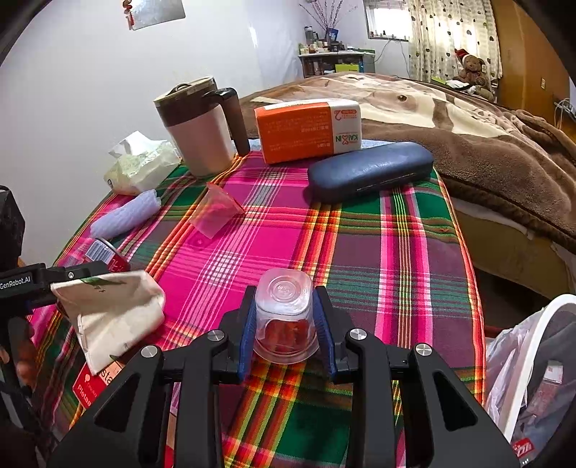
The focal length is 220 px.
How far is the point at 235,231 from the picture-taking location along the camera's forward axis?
20.2 cm

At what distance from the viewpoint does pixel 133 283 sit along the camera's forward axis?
0.119 metres

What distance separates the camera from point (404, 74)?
63.17 inches

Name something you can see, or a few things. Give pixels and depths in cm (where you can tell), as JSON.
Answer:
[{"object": "lidded mug", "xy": [200, 133], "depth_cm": 24.2}, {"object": "upside-down clear plastic cup", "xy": [284, 324]}, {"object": "tipped pink cup", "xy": [218, 212], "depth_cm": 22.3}, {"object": "plaid tablecloth", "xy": [396, 259], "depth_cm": 14.8}, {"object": "red carton", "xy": [90, 389]}, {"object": "orange box", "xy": [310, 130], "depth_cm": 23.6}]

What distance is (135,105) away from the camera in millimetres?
871

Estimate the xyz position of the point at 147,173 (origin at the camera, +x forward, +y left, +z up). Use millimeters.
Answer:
(285, 207, 100)

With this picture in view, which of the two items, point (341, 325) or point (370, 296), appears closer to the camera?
point (341, 325)

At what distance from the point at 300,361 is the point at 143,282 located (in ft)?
0.360

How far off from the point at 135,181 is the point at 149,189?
1.15 inches

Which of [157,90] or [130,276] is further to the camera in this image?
[157,90]

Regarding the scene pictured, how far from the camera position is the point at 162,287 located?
0.170m

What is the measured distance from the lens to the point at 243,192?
24.3cm

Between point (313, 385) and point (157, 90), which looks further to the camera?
point (157, 90)

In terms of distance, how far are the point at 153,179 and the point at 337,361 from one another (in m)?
0.349

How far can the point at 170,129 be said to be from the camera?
23.4 centimetres

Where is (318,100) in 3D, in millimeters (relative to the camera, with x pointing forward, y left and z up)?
(243, -46, 178)

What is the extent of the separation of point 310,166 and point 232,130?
0.356 ft

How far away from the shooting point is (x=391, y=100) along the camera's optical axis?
2.097 feet
